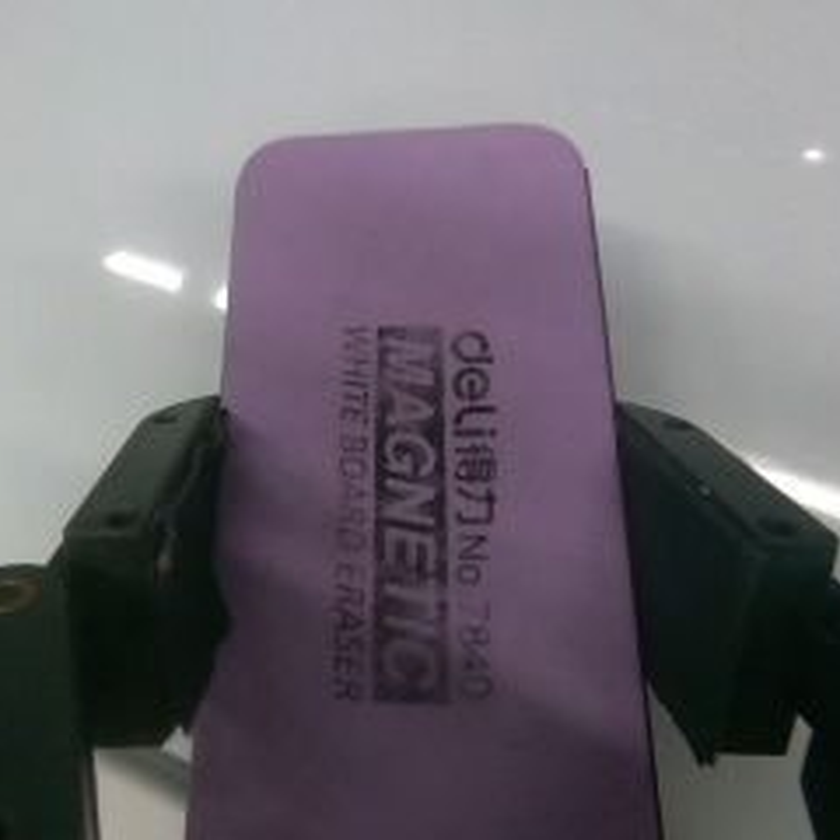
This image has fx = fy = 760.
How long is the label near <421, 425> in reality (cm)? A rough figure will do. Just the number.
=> 4
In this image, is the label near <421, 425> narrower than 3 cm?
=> yes
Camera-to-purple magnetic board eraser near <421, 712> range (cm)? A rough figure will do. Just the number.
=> 8
